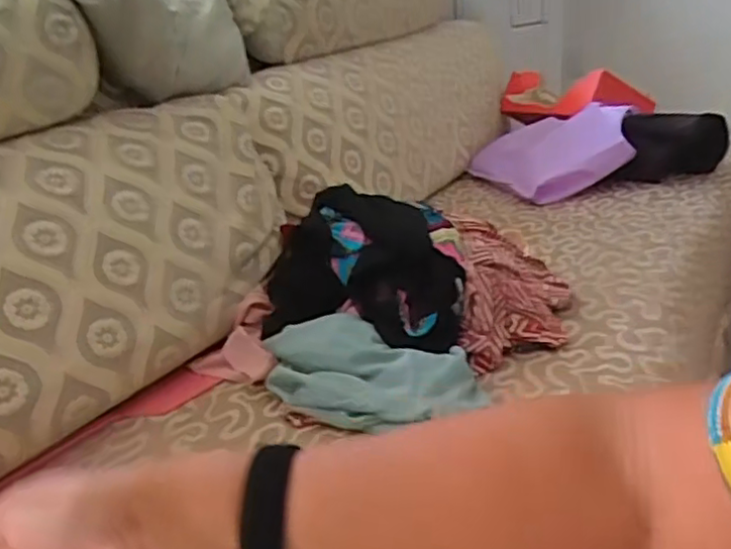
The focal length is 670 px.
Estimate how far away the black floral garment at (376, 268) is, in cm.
79.1
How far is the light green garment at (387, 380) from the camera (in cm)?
70.7
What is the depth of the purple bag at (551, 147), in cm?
115.8
